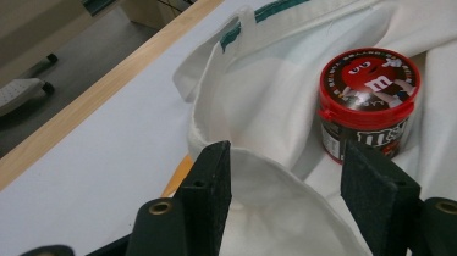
Operator: Can you estimate how wide the red lid at (369, 77) actually is (cm)? A rough figure will do. Write numbers in words.
Robot: Six centimetres
Operator: What distance is the red lid at (369, 77) from the camera at (cm)? A rough figure will do. Write numbers in words.
Robot: Seventeen centimetres
